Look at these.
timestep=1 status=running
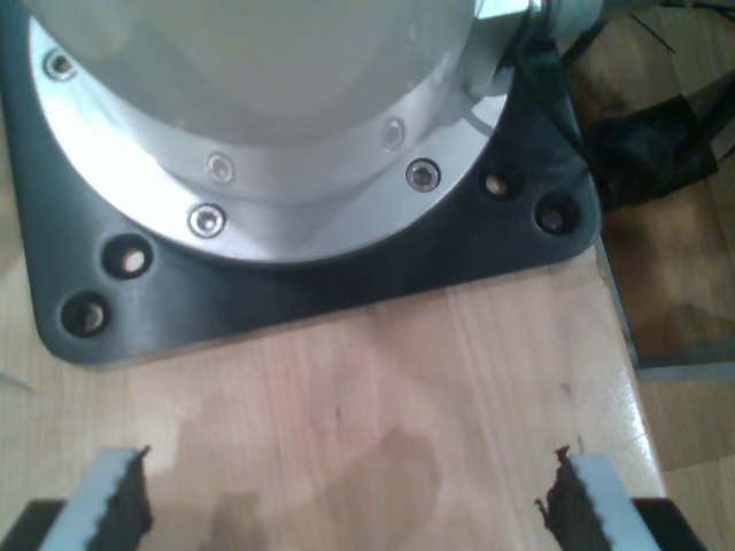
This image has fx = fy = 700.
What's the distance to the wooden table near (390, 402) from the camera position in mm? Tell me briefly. It's about 182 mm away.
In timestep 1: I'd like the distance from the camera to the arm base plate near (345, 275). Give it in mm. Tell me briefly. Maybe 164 mm.
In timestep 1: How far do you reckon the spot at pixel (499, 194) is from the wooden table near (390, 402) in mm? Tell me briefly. About 60 mm.
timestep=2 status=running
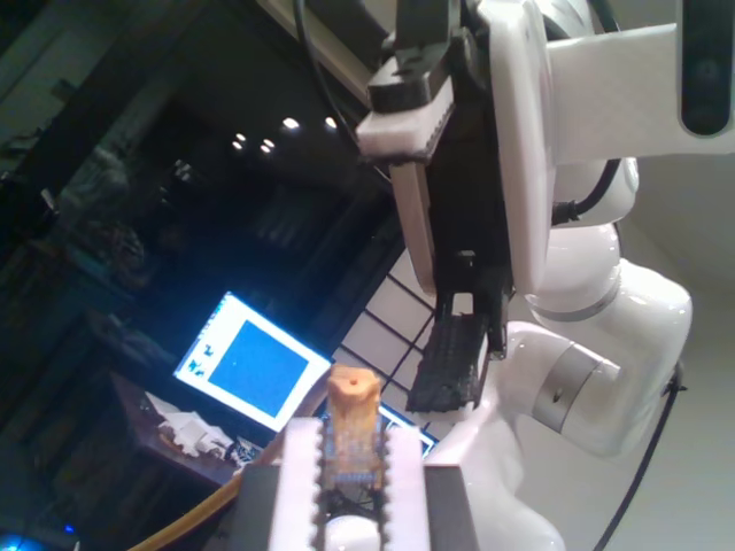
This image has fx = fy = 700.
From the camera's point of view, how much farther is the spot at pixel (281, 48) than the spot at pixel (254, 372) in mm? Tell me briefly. 386 mm farther.
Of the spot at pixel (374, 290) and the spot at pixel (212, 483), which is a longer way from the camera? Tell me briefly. The spot at pixel (374, 290).
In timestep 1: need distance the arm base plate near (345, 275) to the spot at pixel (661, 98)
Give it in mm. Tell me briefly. They're about 1013 mm apart.
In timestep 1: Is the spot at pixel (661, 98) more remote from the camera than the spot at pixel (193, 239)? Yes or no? yes
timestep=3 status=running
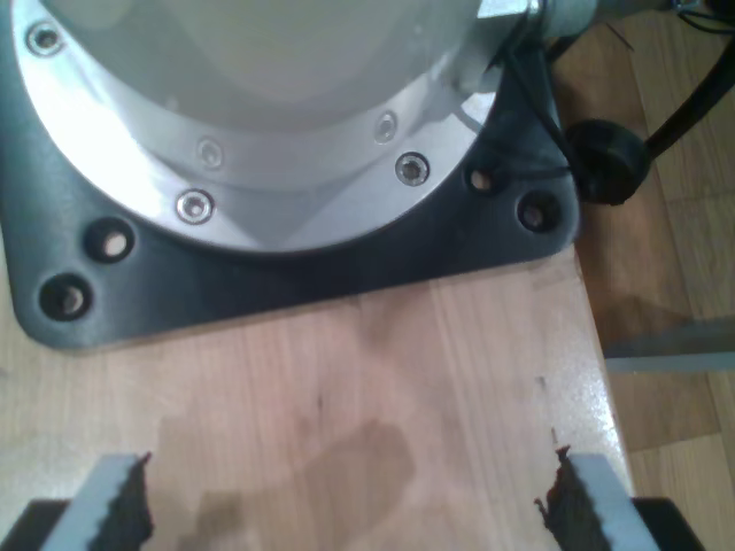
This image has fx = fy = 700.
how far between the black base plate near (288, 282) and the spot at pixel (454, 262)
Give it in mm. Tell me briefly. I get 49 mm.
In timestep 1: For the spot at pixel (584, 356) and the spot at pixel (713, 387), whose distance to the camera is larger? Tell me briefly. Probably the spot at pixel (713, 387).
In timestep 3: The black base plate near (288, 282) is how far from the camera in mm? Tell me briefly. Roughly 163 mm from the viewpoint.
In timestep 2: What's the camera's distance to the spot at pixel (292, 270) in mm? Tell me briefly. 2621 mm, roughly.
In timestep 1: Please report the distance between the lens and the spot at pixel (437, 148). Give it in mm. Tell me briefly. Depth: 144 mm.
